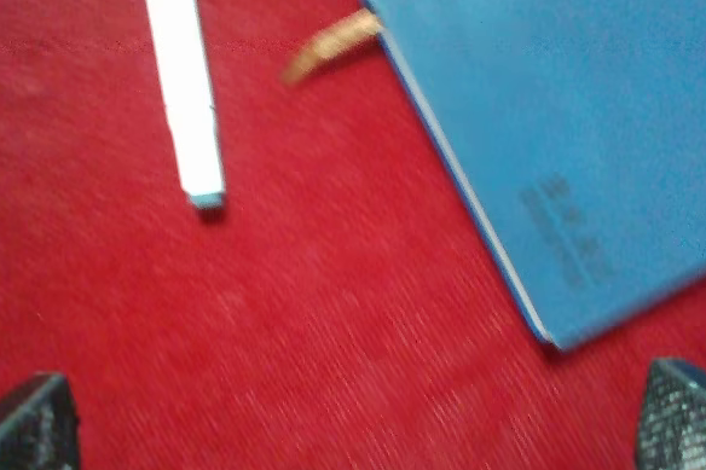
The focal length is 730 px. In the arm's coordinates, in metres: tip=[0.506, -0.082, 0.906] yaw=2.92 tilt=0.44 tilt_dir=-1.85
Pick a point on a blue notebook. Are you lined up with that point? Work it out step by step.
Blue notebook: at (555, 98)
Going straight down, the gripper lands at: (334, 331)
Error right in the image ≈ 0.081 m
Error up in the image ≈ 0.087 m
Image right, in the arm's axes = (cos(yaw), sin(yaw)) = (cos(2.92), sin(2.92)) = (-0.976, 0.220)
Image up, in the arm's axes = (-sin(yaw), cos(yaw)) = (-0.220, -0.976)
Move = error right × image right + error up × image up = 0.081 × (-0.976, 0.220) + 0.087 × (-0.220, -0.976) = (-0.098, -0.067) m
New position = tip + move = (0.506, -0.082) + (-0.098, -0.067) = (0.408, -0.149) m
Length of the move = √((-0.098)² + (-0.067)²) = 0.119 m
Lined up (within 0.02 m)? 0.119 ≥ 0.02, so no
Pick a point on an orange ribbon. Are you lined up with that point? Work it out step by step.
Orange ribbon: at (331, 41)
Going straight down, the gripper lands at: (334, 331)
Error right in the image ≈ -0.001 m
Error up in the image ≈ 0.113 m
Image right, in the arm's axes = (cos(yaw), sin(yaw)) = (cos(2.92), sin(2.92)) = (-0.976, 0.220)
Image up, in the arm's axes = (-sin(yaw), cos(yaw)) = (-0.220, -0.976)
Move = error right × image right + error up × image up = -0.001 × (-0.976, 0.220) + 0.113 × (-0.220, -0.976) = (-0.024, -0.111) m
New position = tip + move = (0.506, -0.082) + (-0.024, -0.111) = (0.482, -0.193) m
Length of the move = √((-0.024)² + (-0.111)²) = 0.114 m
Lined up (within 0.02 m)? 0.114 ≥ 0.02, so no
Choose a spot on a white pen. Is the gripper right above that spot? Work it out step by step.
White pen: at (183, 74)
Going straight down, the gripper lands at: (334, 331)
Error right in the image ≈ -0.057 m
Error up in the image ≈ 0.099 m
Image right, in the arm's axes = (cos(yaw), sin(yaw)) = (cos(2.92), sin(2.92)) = (-0.976, 0.220)
Image up, in the arm's axes = (-sin(yaw), cos(yaw)) = (-0.220, -0.976)
Move = error right × image right + error up × image up = -0.057 × (-0.976, 0.220) + 0.099 × (-0.220, -0.976) = (0.034, -0.109) m
New position = tip + move = (0.506, -0.082) + (0.034, -0.109) = (0.540, -0.191) m
Length of the move = √(0.034² + (-0.109)²) = 0.114 m
Lined up (within 0.02 m)? 0.114 ≥ 0.02, so no
